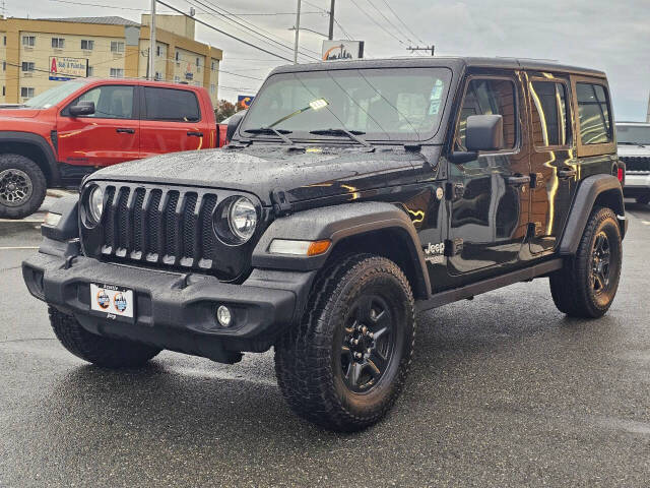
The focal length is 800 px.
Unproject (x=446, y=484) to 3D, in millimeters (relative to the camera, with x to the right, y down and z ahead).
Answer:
(495, 980, 3260)

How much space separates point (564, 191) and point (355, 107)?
5.72ft

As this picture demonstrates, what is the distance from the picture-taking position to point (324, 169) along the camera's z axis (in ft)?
12.6

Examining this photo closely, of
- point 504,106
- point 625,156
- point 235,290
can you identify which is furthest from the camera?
point 625,156

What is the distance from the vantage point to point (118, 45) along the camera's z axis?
7969 centimetres

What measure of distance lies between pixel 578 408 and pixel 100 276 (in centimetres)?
255

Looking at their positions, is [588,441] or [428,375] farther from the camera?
[428,375]

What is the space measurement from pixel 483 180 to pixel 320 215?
151cm

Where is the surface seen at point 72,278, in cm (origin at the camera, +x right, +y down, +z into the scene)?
(-119, 16, 377)

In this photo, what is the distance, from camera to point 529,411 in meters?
4.16

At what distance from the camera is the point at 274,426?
12.6 feet

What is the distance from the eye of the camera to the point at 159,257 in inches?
146

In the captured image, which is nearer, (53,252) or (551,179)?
(53,252)

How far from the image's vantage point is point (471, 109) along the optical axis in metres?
4.73

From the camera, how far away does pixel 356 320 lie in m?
3.82

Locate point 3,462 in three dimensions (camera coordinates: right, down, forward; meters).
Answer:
(-1.36, 0.92, 3.38)

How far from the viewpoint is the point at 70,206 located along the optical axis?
426cm

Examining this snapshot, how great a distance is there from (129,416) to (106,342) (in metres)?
0.71

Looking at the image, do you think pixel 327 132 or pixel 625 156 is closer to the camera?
pixel 327 132

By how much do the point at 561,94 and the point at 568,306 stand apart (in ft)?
5.38

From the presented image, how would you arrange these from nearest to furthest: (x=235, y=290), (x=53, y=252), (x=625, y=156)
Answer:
1. (x=235, y=290)
2. (x=53, y=252)
3. (x=625, y=156)

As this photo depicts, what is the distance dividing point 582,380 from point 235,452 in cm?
226

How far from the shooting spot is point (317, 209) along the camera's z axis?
366cm
